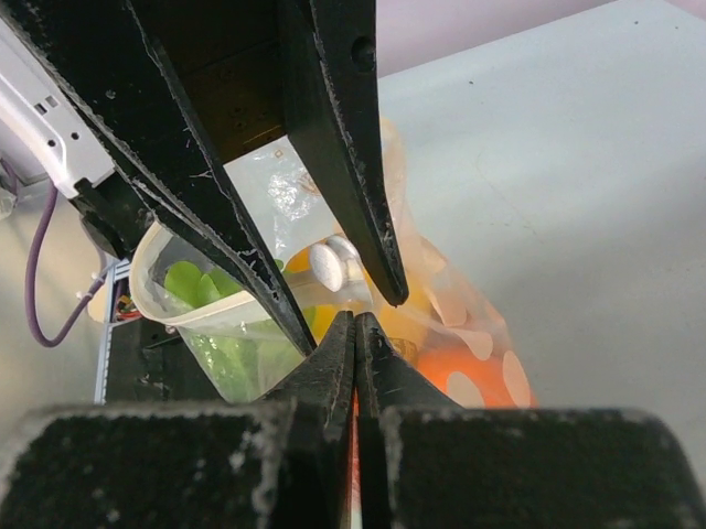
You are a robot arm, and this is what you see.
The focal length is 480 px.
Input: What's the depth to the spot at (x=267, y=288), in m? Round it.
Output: The spot at (x=267, y=288) appears at a camera distance of 0.14 m.
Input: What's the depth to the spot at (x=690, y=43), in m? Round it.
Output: The spot at (x=690, y=43) appears at a camera distance of 0.63 m.
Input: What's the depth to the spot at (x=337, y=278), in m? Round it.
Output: The spot at (x=337, y=278) appears at a camera distance of 0.15 m.
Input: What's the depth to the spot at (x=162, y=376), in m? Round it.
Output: The spot at (x=162, y=376) appears at a camera distance of 0.44 m.
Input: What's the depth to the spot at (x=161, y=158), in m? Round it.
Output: The spot at (x=161, y=158) appears at a camera distance of 0.11 m.
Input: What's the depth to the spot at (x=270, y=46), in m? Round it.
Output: The spot at (x=270, y=46) appears at a camera distance of 0.14 m.
